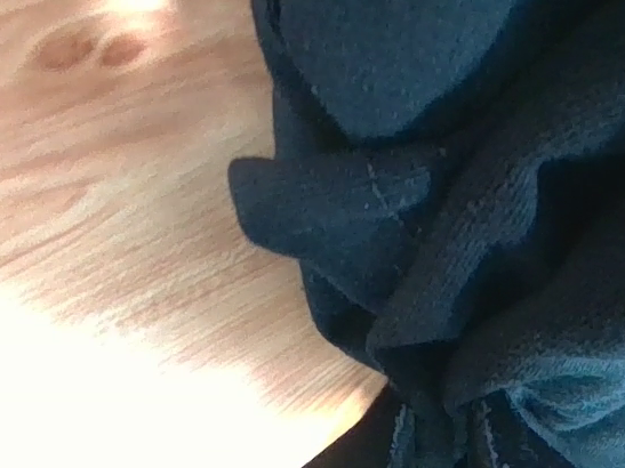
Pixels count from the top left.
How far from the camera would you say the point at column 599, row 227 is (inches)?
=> approx. 3.7 in
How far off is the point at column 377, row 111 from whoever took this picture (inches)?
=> approx. 3.4 in
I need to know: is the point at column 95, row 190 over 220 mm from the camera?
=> no
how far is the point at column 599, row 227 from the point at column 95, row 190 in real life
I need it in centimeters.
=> approx. 6.2 cm
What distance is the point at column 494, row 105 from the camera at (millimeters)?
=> approx. 87 mm
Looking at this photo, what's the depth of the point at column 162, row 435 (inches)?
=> approx. 5.0 in
